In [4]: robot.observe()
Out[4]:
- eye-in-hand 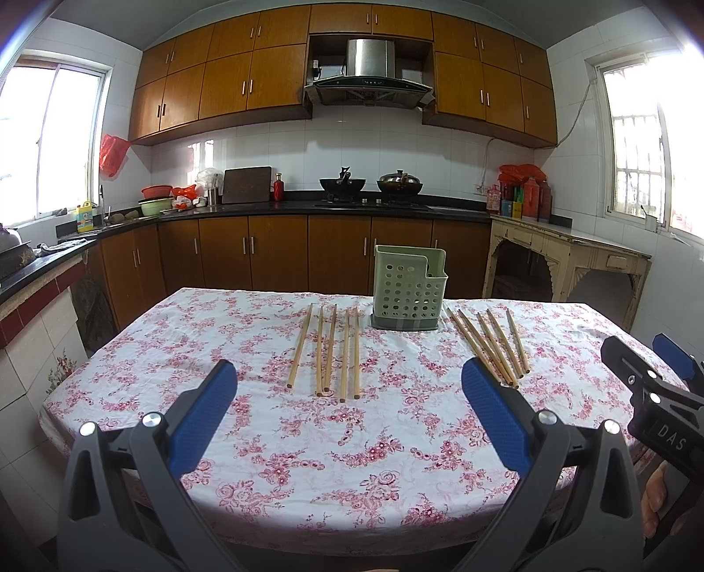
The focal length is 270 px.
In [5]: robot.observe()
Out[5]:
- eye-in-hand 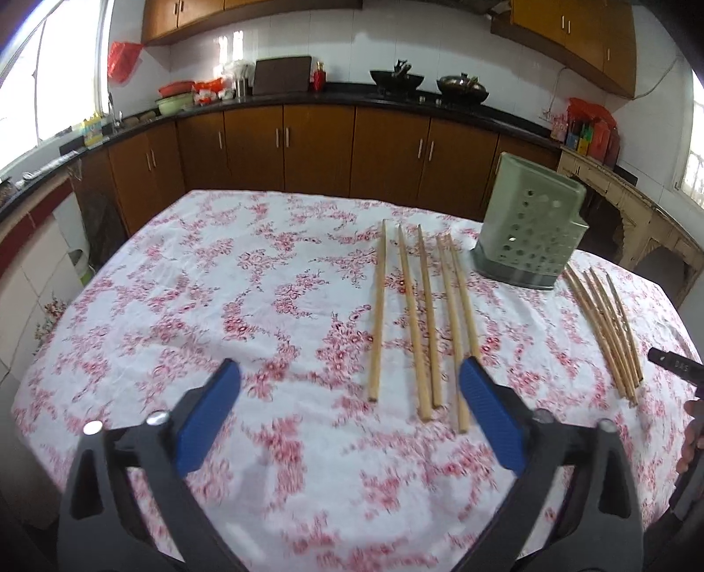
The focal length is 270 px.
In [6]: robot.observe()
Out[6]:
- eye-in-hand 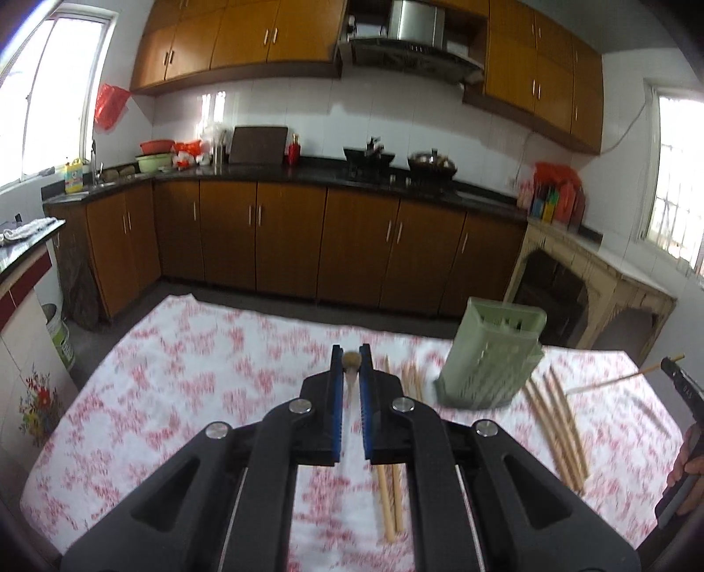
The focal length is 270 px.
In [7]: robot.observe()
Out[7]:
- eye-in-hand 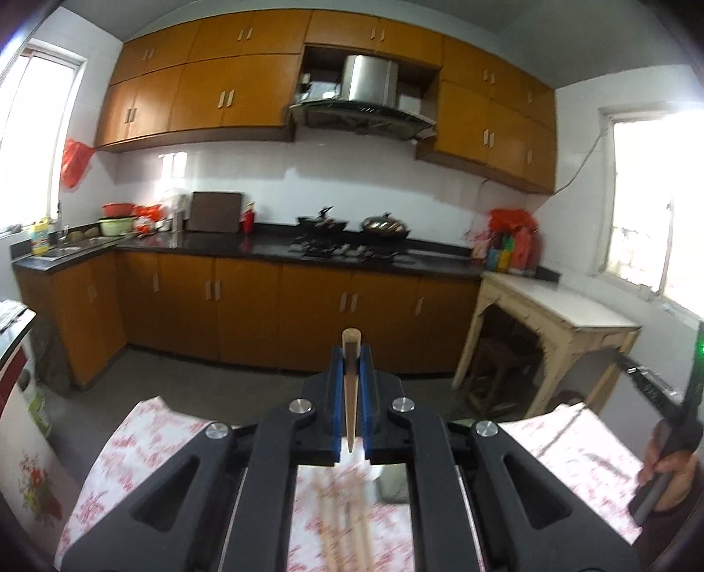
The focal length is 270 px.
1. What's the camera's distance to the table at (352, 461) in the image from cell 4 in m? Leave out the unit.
0.23
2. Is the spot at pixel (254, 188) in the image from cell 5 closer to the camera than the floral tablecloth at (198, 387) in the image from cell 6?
Nope.
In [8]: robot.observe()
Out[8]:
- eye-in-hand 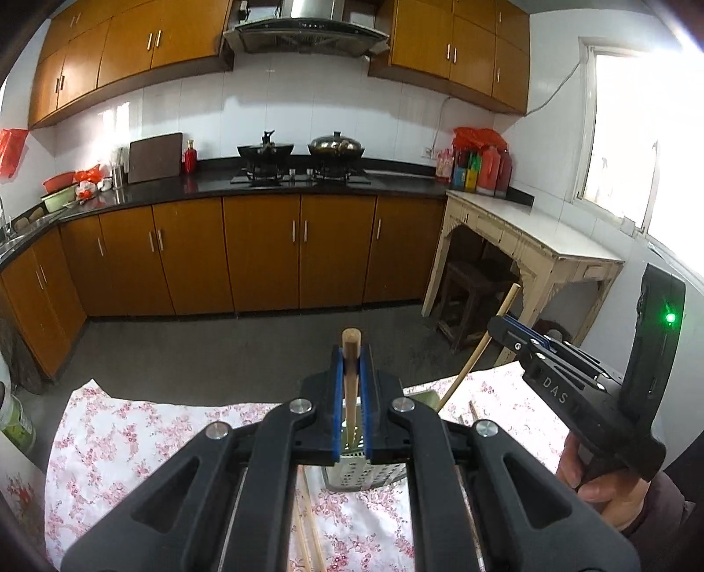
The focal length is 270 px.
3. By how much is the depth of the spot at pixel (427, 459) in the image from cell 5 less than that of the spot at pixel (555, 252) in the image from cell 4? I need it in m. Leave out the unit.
0.74
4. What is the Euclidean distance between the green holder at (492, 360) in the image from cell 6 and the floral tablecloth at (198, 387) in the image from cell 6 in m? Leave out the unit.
0.37
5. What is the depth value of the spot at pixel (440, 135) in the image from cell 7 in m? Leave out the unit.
1.42
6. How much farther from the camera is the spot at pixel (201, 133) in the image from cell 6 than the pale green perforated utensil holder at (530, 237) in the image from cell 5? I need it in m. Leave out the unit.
1.32
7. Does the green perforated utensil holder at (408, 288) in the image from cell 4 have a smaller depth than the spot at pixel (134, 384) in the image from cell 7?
Yep.
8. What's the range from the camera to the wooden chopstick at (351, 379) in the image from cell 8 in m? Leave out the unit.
0.12
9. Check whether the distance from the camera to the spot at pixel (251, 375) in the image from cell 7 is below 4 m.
Yep.
